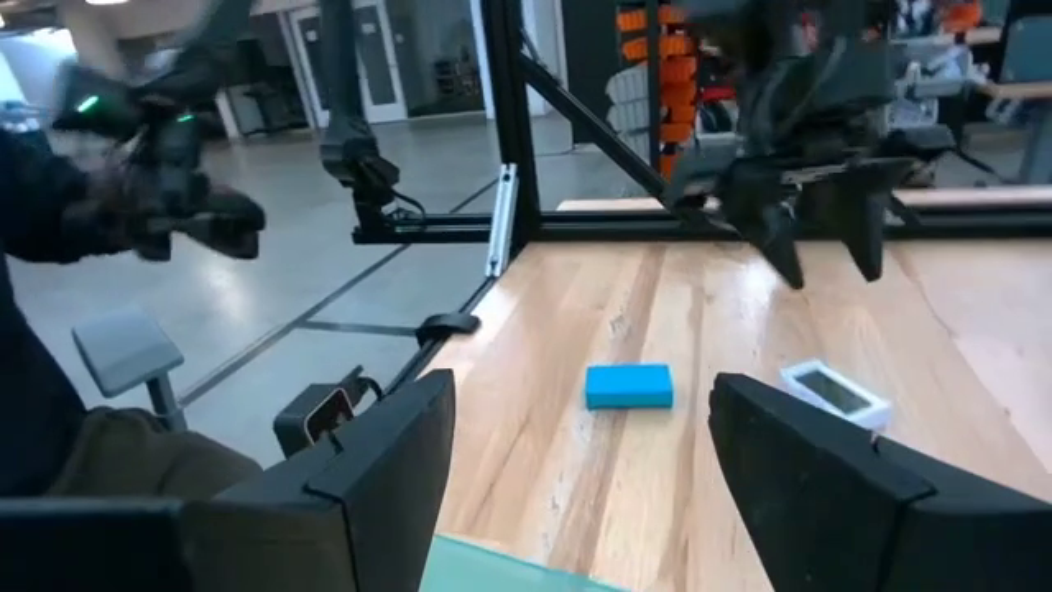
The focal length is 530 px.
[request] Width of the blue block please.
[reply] 1.2 inches
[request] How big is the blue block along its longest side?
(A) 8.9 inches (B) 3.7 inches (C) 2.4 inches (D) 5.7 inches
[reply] C
